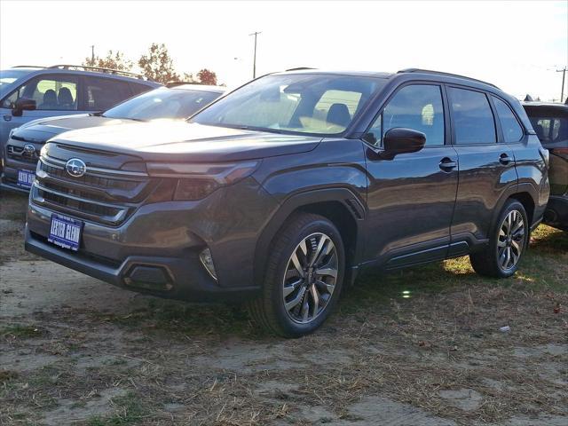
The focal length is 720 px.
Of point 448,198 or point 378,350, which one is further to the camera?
point 448,198

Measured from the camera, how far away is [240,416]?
3.36 metres

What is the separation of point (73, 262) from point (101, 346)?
1.75ft

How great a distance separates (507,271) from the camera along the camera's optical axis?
6.73 meters

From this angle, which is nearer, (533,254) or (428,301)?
(428,301)

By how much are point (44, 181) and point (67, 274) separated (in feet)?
4.63

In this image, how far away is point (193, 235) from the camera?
3.98m

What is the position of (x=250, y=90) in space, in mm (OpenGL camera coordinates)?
(-268, 990, -5805)

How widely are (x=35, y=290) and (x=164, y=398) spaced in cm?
222

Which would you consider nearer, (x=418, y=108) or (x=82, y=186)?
(x=82, y=186)

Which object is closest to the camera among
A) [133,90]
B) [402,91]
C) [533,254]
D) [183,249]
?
[183,249]

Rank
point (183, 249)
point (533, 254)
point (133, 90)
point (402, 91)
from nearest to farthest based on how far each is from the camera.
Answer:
point (183, 249)
point (402, 91)
point (533, 254)
point (133, 90)

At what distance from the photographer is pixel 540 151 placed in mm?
7016

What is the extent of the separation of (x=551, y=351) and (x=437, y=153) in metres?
1.68

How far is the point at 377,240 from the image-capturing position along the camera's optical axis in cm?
497

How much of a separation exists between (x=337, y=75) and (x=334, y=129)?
699 millimetres

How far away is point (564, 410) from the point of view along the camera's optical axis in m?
3.74

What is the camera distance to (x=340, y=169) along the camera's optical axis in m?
4.62

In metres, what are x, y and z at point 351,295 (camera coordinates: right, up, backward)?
(0.53, -0.65, -5.68)

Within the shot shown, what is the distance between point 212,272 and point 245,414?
934 mm

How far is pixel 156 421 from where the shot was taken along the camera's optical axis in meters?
3.27

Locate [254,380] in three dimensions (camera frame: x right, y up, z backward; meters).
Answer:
(-0.16, -0.89, -3.85)

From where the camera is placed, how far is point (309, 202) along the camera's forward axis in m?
4.41
